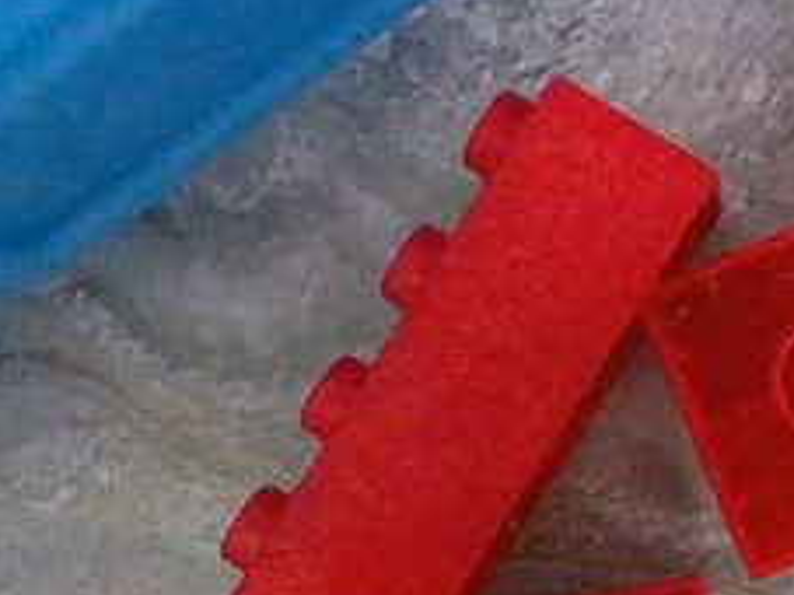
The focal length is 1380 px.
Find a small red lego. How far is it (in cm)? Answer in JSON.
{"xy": [449, 432], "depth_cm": 13.4}
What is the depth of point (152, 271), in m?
0.170
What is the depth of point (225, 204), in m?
0.169
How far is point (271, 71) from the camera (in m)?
0.140
